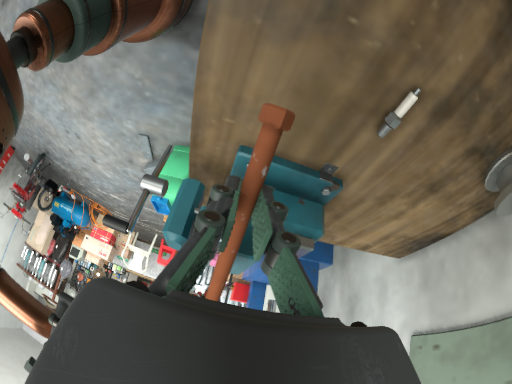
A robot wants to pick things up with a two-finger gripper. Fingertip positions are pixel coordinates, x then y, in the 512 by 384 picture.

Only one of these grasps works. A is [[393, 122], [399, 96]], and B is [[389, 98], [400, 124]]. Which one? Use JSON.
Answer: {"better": "B", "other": "too_narrow"}

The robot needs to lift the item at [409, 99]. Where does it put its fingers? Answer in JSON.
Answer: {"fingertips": [[384, 103], [407, 116]]}

